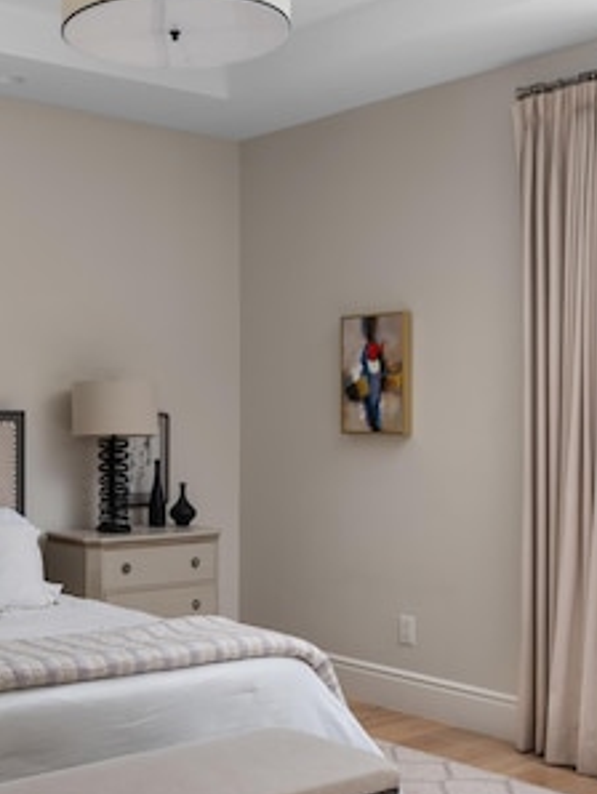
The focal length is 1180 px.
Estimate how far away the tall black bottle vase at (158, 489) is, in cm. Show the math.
Edge pixels: (158, 458), (156, 529)
True size ≈ 32.3 cm
Apparent size = sqrt((158 - 156)^2 + (529 - 458)^2) = 71 px
Distance = focal length * true size / apparent size = 1180 * 32.3 / 71 = 536.8 cm
